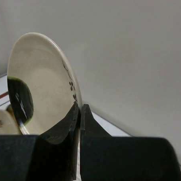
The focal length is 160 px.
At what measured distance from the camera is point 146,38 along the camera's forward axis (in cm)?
36.3

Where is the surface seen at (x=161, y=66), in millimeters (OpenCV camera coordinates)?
(170, -58, 377)

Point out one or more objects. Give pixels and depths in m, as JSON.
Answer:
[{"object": "racked plates", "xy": [2, 122], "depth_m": 0.451}, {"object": "cream plate", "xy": [42, 80], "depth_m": 0.197}]

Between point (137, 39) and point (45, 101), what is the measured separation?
0.282 metres

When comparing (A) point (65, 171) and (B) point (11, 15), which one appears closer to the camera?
(A) point (65, 171)

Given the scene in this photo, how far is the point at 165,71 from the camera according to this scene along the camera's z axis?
1.233 ft

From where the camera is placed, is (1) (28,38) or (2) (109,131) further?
(2) (109,131)

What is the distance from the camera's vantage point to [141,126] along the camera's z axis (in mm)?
531

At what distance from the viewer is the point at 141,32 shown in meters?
0.364

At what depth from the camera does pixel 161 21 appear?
32.6 cm

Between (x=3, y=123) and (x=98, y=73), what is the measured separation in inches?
12.84

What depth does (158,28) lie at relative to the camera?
0.335m

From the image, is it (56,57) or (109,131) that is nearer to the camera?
(56,57)

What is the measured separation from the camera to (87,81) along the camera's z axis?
584mm

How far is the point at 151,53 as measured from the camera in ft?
1.229

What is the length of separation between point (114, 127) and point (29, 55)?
0.480 m

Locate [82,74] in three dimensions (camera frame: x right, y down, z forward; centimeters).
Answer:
(-3.1, -6.1, 58.2)

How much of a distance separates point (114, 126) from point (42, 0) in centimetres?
51.5
